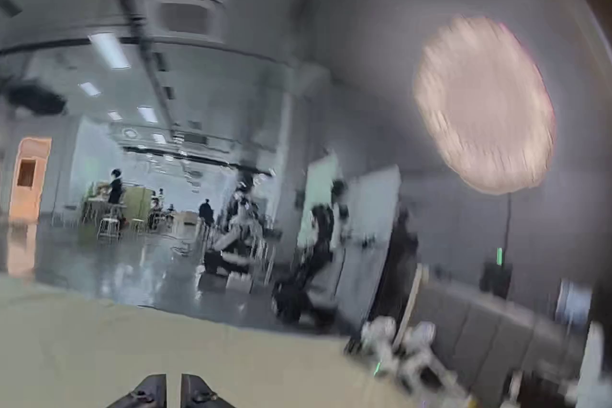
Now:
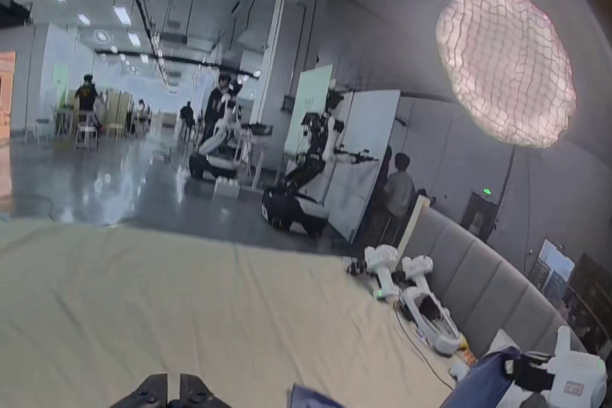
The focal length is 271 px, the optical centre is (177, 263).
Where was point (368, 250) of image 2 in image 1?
[366, 325]
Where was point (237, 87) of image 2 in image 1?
[250, 184]
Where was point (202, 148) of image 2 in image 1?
[217, 244]
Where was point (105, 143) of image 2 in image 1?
[127, 235]
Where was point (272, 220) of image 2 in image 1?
[282, 314]
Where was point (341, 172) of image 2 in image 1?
[352, 262]
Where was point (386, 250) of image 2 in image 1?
[386, 323]
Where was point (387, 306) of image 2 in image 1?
[386, 381]
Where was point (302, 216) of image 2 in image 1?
[311, 308]
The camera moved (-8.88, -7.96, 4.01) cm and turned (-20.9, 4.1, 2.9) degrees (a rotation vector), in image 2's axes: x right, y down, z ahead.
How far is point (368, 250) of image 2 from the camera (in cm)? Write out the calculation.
Same point in image 1: (366, 325)
Lens distortion: too large to triangulate
Estimated depth ≈ 90.6 cm
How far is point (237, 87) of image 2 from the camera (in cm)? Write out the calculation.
Same point in image 1: (250, 184)
Lens distortion: too large to triangulate
Estimated depth ≈ 323.6 cm
